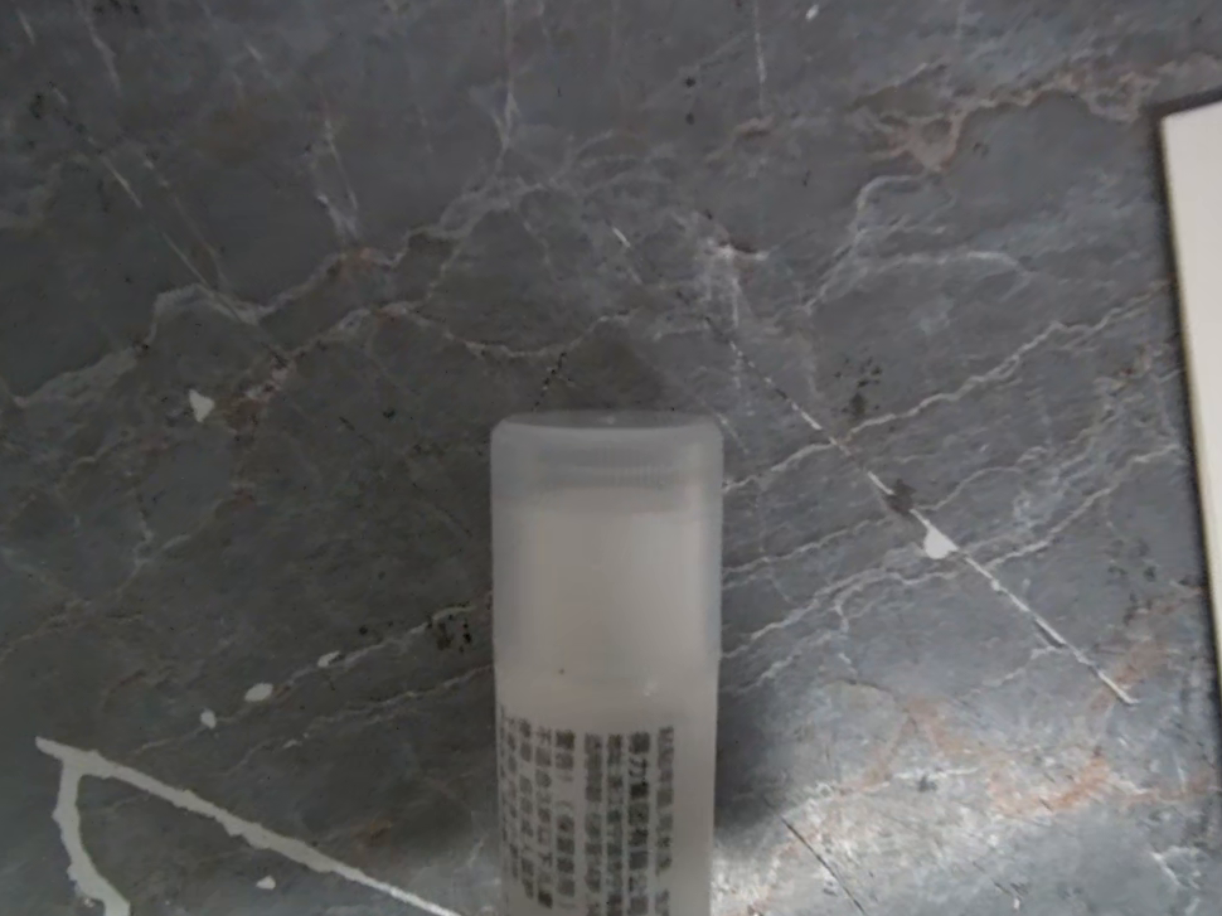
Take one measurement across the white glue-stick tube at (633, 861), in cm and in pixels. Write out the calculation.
True size ≈ 2.3 cm
Edge pixels: (502, 861), (709, 861)
Size in pixels = 709 - 502 = 207 px
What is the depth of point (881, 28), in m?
0.099
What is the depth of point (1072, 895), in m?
0.121
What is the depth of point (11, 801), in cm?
10.9
